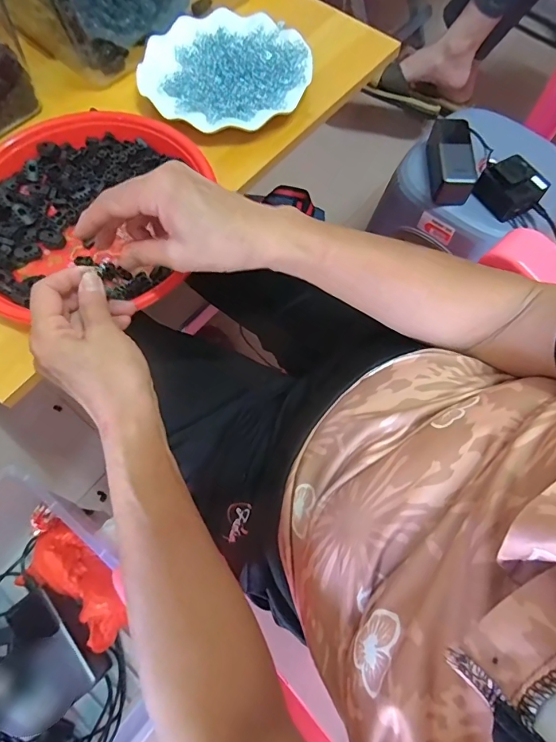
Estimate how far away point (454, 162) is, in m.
0.663
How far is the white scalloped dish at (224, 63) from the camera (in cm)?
48.5
